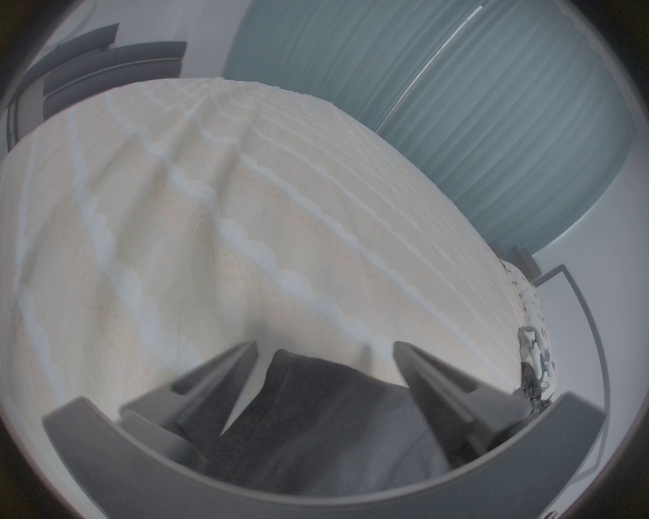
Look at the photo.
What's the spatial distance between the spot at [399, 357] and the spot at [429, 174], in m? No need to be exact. roughly 1.40 meters
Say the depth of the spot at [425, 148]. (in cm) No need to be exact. I'd estimate 98 centimeters.
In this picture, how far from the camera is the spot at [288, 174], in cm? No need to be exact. Around 18 centimeters.
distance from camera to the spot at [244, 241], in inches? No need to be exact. 4 inches.
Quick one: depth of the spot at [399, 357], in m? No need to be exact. It's roughly 0.09 meters from the lens.
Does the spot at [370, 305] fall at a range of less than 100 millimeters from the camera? No
